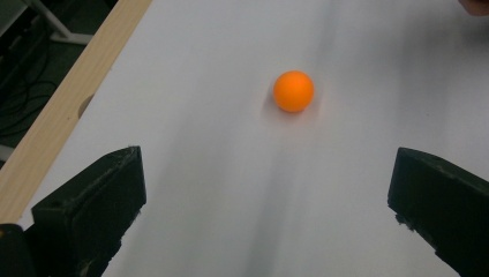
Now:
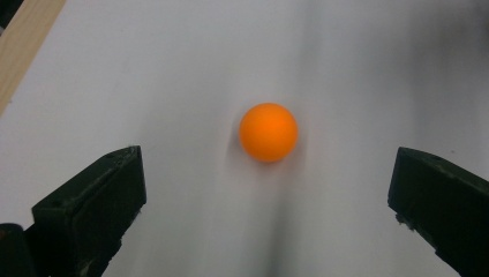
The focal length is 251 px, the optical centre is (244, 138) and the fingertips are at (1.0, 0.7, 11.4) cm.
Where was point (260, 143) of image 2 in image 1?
[286, 97]
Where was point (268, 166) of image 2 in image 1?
[291, 117]
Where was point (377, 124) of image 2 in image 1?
[376, 96]
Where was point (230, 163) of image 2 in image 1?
[263, 115]
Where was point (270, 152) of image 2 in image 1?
[294, 103]
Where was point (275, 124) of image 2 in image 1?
[297, 84]
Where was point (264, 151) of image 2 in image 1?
[289, 103]
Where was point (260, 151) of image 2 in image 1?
[286, 103]
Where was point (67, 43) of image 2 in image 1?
[150, 31]
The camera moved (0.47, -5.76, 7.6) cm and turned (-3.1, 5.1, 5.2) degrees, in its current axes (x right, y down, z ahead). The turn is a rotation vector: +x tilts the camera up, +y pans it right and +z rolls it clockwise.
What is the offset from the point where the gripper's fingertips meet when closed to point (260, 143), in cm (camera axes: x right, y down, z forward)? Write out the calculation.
Match in image 1: (286, 97)
Lens distortion: small
Corrected for the turn = (286, 97) rotated by (3.1, -5.1, -5.2) degrees = (259, 81)
Disparity in y = 81 − 143 = -62 px
Pixels from centre = 81 − 138 = -57 px
Depth = (focal length × move down − pixels from centre × move ahead) ÷ disparity = (251 × (-5.76) − (-57) × 7.6) ÷ (-62) = (-1445.76 − (-433.2)) ÷ (-62) = -1012.56 ÷ (-62) = 16.3 cm
Right of the camera = (x − centre x) × depth ÷ focal length = (260 − 244) × 16.3 ÷ 251 = 1.0 cm
Down from the camera = (y − centre y) × depth ÷ focal length = (143 − 138) × 16.3 ÷ 251 = 0.3 cm
Offset = (right, down, depth) − fingertips = (1.0, 0.3, 16.3) − (1.0, 0.7, 11.4) = (0.0, -0.4, 4.9) cm
Would the fingertips close on that exact spot? no
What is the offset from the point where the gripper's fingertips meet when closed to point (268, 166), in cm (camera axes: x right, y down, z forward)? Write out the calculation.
Match in image 1: (291, 117)
Lens distortion: small
Corrected for the turn = (291, 117) rotated by (3.1, -5.1, -5.2) degrees = (266, 100)
Disparity in y = 100 − 166 = -66 px
Pixels from centre = 100 − 138 = -38 px
Depth = (focal length × move down − pixels from centre × move ahead) ÷ disparity = (251 × (-5.76) − (-38) × 7.6) ÷ (-66) = (-1445.76 − (-288.8)) ÷ (-66) = -1156.96 ÷ (-66) = 17.5 cm
Right of the camera = (x − centre x) × depth ÷ focal length = (268 − 244) × 17.5 ÷ 251 = 1.7 cm
Down from the camera = (y − centre y) × depth ÷ focal length = (166 − 138) × 17.5 ÷ 251 = 2.0 cm
Offset = (right, down, depth) − fingertips = (1.7, 2.0, 17.5) − (1.0, 0.7, 11.4) = (0.7, 1.3, 6.1) cm
Would the fingertips close on that exact spot? no
